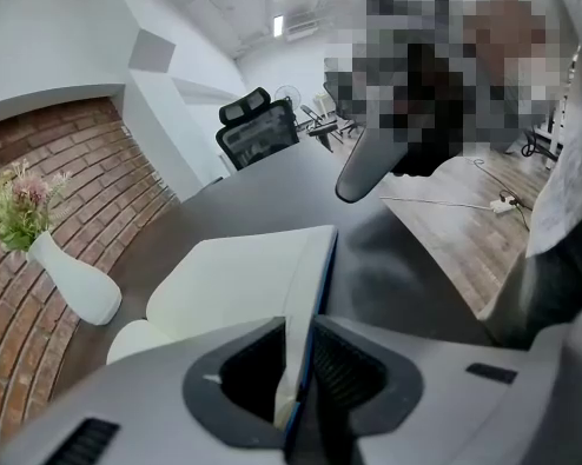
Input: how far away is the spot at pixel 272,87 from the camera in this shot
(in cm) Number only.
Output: 367.0
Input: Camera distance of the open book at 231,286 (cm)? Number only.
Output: 16.6
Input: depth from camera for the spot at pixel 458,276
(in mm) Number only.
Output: 622
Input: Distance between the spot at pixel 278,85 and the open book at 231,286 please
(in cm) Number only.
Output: 508.0
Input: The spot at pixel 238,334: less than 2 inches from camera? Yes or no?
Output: no
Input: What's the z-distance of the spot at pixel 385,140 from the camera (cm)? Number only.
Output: 10.0
